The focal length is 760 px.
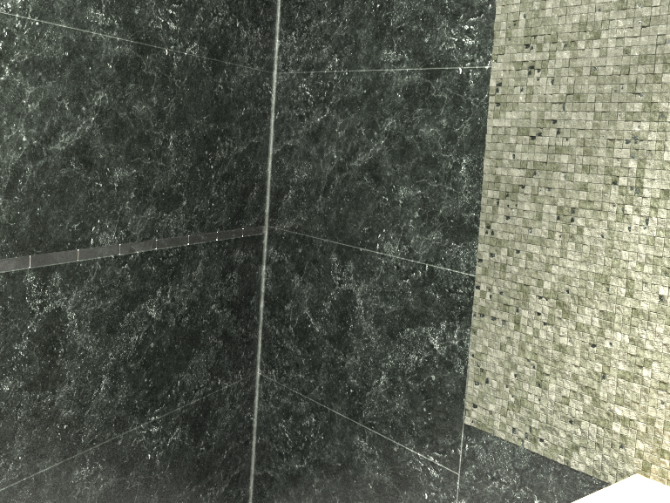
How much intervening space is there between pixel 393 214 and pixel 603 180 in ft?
2.41

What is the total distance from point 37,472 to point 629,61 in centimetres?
173

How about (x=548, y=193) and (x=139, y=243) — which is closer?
(x=548, y=193)

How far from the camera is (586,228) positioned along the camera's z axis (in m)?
1.71

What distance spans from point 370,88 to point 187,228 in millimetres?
711

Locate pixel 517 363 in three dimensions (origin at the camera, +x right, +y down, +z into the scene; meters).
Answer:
(0.46, 0.28, 1.89)

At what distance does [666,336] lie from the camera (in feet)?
5.12

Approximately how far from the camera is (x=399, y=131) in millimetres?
2220

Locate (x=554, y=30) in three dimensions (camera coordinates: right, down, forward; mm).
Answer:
(525, -528, 1759)

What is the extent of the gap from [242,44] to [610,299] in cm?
150

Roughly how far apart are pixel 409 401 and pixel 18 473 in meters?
1.02

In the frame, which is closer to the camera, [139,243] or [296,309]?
[139,243]

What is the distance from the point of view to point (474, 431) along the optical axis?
79.7 inches

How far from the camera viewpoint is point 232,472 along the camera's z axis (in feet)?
9.28

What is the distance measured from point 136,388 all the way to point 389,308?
77cm

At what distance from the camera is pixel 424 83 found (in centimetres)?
213

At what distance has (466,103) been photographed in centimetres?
200

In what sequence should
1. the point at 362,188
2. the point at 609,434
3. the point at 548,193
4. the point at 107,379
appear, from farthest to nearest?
the point at 362,188
the point at 107,379
the point at 548,193
the point at 609,434

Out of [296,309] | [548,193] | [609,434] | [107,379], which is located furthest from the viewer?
[296,309]

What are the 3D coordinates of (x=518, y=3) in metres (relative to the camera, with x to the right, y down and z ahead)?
(0.46, -0.62, 1.84)

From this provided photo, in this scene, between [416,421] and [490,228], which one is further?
[416,421]

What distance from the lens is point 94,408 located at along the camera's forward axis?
7.09 ft

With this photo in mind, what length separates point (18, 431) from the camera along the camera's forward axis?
1942mm
